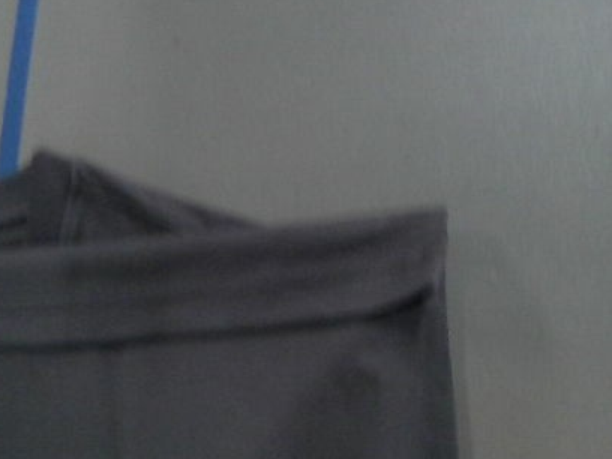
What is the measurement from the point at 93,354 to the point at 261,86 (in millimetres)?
128

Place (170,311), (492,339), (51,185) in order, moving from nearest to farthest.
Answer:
1. (492,339)
2. (170,311)
3. (51,185)

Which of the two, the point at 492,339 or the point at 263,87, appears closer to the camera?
the point at 492,339

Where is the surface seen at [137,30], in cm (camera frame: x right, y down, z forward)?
(-7.3, -8.6, 30.0)

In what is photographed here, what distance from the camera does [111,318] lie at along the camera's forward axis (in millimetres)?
275

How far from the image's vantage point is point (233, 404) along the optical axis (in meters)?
0.258

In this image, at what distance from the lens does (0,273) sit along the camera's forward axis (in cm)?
28.7

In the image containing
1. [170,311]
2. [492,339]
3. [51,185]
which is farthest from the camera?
[51,185]

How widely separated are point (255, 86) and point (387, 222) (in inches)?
3.11

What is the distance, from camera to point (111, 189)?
0.939 feet

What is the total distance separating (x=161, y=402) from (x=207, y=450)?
0.026 metres

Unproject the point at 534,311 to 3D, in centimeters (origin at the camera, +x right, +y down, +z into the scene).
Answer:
(8.1, 2.9, 25.0)

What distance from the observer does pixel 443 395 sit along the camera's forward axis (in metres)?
0.246

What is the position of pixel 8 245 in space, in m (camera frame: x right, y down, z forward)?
(-0.127, 0.007, 0.290)

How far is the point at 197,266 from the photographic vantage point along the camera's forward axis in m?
0.273

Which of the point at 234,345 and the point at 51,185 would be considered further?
the point at 51,185

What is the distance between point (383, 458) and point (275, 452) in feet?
0.129

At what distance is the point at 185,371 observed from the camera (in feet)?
0.868

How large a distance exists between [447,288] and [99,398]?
0.465ft

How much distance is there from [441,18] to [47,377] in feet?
0.696

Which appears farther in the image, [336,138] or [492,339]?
[336,138]

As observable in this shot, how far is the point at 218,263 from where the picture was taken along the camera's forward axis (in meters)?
0.271

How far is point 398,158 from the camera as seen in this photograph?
268 millimetres
